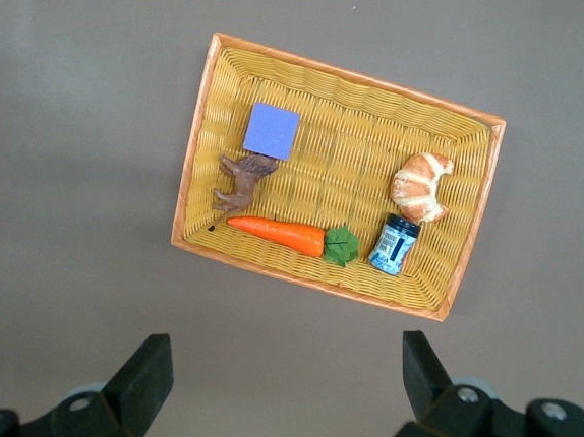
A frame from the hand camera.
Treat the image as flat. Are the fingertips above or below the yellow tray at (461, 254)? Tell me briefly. In the image, the fingertips are below the yellow tray at (461, 254).
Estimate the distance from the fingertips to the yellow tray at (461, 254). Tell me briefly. 42.2 cm away.
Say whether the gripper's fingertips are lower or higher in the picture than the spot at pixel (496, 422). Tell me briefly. The gripper's fingertips are higher in the picture.
